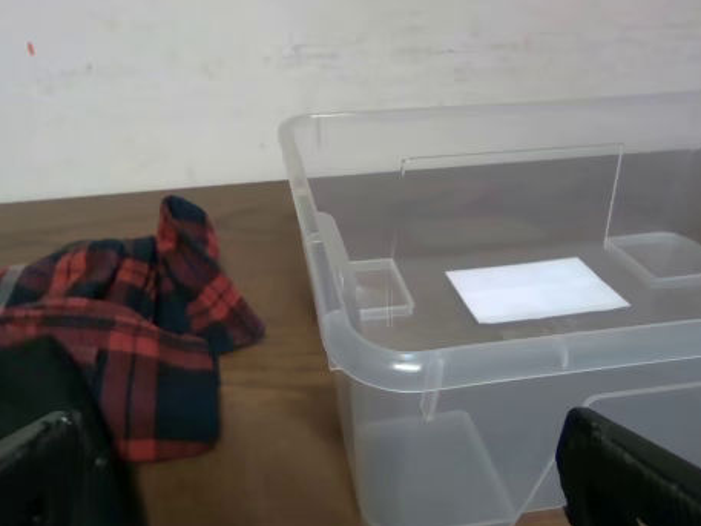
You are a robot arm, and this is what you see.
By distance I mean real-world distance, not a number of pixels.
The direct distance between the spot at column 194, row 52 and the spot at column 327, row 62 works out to 149 mm.
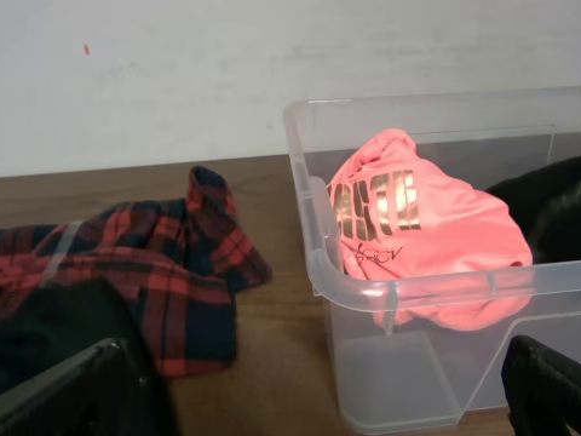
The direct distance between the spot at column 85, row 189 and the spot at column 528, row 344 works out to 587 mm.
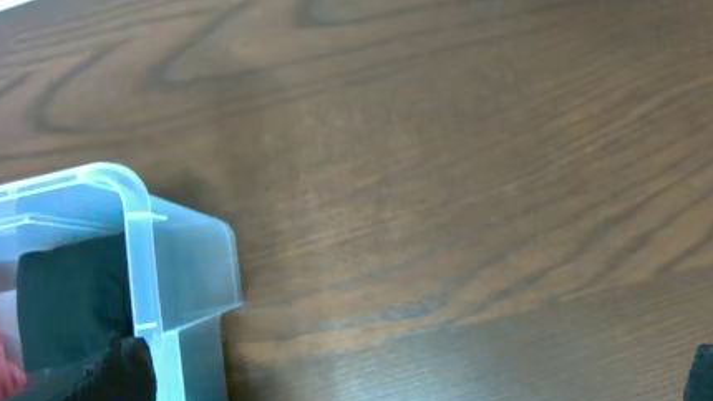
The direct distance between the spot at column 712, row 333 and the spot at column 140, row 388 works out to 357 mm.
